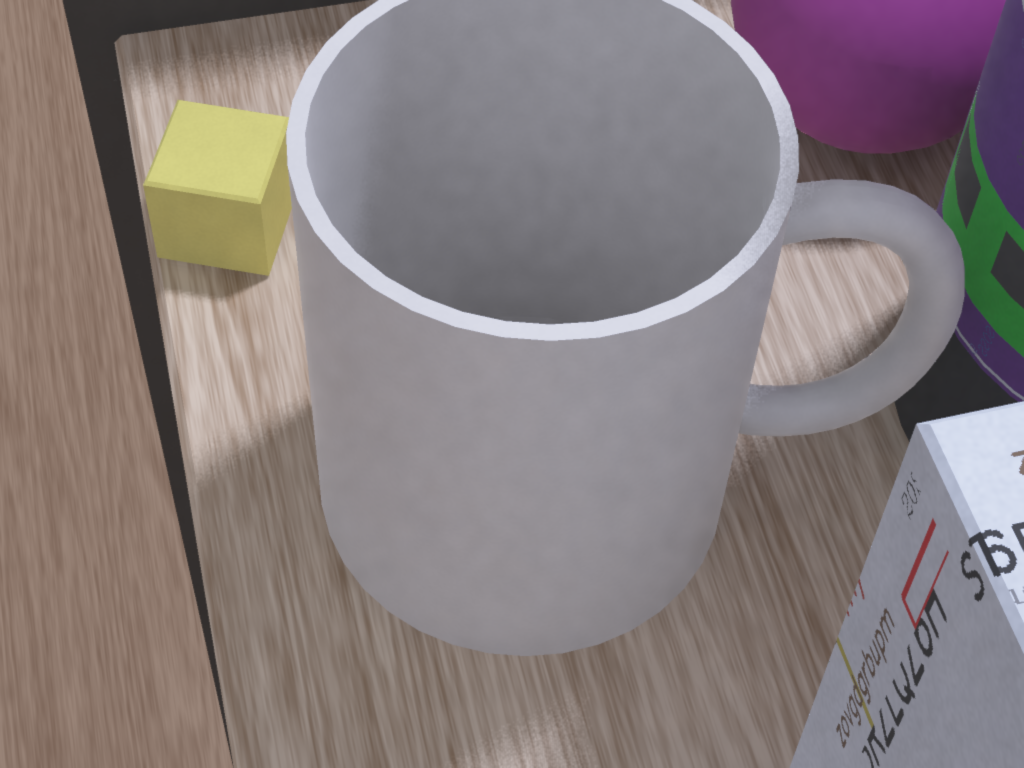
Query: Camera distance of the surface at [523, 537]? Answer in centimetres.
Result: Its depth is about 32.1 centimetres.
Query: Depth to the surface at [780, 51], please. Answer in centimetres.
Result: The camera is 40.0 centimetres from the surface at [780, 51].
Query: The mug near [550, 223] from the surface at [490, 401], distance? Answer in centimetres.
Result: They're about 9.3 centimetres apart.
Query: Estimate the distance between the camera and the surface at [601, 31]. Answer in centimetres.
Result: The surface at [601, 31] sits about 33.0 centimetres away.
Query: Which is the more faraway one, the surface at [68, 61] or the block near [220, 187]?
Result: The surface at [68, 61] is more distant.
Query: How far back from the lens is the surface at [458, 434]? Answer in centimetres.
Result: About 29.9 centimetres from the camera.
